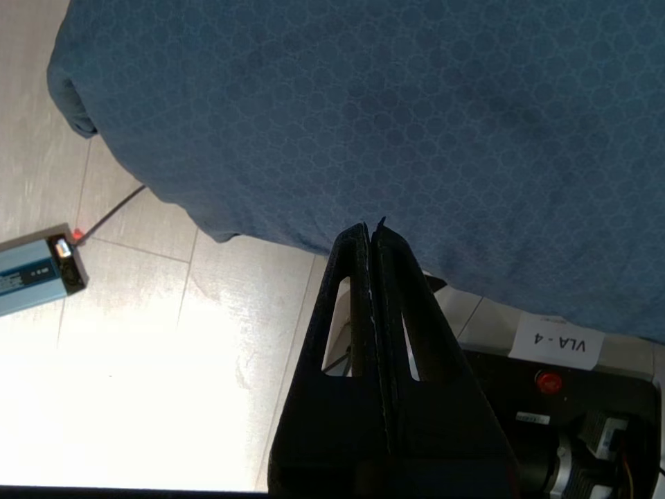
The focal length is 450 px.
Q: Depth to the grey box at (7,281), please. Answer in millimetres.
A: About 719 mm.
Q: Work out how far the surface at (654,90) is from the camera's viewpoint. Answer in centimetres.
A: About 15.8 cm.
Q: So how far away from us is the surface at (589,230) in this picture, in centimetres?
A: About 19.0 cm.
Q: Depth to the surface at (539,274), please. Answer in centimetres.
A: About 22.3 cm.
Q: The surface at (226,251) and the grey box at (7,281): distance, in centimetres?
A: About 35.4 cm.
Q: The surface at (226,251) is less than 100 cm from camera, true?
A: Yes.
